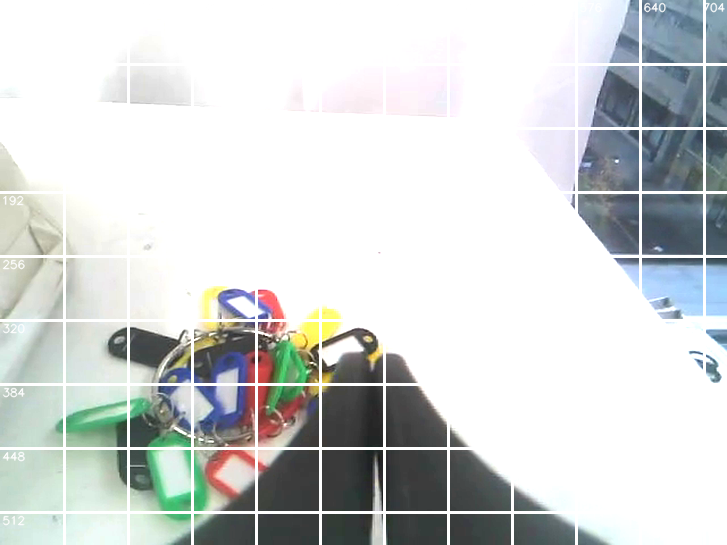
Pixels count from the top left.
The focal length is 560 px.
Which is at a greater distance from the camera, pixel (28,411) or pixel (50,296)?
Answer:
pixel (50,296)
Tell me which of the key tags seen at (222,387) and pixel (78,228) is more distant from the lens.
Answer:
pixel (78,228)
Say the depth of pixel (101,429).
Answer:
roughly 30.6 cm
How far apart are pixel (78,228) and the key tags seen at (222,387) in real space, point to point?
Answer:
roughly 22.9 cm
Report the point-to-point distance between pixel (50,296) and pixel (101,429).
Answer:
roughly 10.9 cm
